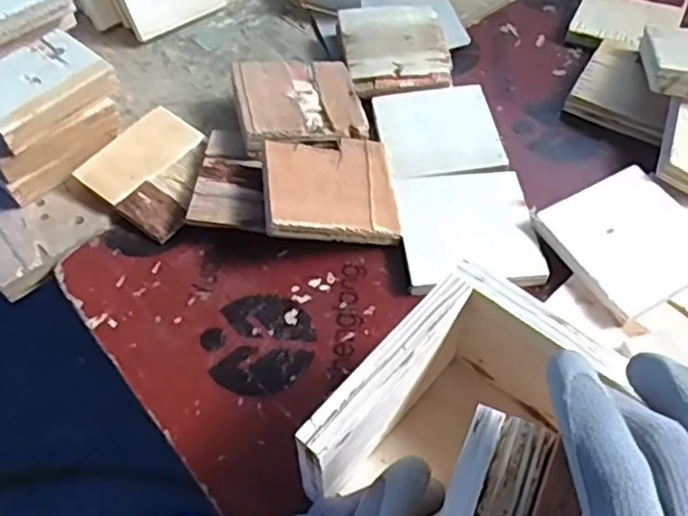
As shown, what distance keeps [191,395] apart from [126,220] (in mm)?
146

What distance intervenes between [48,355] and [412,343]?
37.74 inches

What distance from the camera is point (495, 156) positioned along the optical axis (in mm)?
481

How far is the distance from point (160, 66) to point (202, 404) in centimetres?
31.1

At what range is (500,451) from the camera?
275 millimetres

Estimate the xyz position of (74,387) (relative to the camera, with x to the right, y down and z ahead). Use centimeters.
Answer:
(-44.4, 21.4, 109.3)

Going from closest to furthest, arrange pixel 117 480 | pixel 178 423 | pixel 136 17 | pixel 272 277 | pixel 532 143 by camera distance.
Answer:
pixel 178 423 → pixel 272 277 → pixel 532 143 → pixel 136 17 → pixel 117 480

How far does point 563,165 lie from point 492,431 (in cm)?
27.8

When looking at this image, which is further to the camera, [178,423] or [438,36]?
[438,36]

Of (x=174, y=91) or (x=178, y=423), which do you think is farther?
(x=174, y=91)

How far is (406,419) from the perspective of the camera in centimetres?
36.8

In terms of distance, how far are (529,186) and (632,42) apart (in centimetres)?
18.9

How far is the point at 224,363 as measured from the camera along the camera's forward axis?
1.324 feet

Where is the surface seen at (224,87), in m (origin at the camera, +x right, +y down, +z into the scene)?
(-0.099, -0.141, 0.546)

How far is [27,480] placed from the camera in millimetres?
980

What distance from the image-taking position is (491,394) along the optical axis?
37.8cm

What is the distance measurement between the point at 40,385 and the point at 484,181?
0.91 metres

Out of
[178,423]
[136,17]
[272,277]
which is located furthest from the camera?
[136,17]

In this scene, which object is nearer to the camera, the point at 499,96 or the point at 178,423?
the point at 178,423

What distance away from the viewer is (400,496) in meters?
0.28

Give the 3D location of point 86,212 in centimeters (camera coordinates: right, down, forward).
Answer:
(-18.4, -3.3, 47.5)

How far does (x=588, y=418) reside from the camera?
226 mm

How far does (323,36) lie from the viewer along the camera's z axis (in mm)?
575
